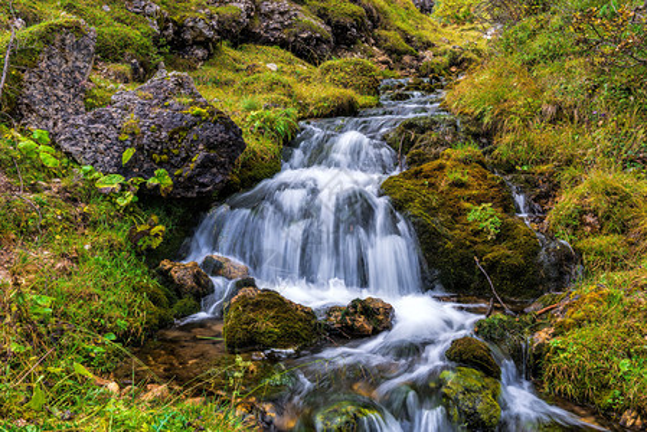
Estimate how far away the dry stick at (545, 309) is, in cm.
387.5
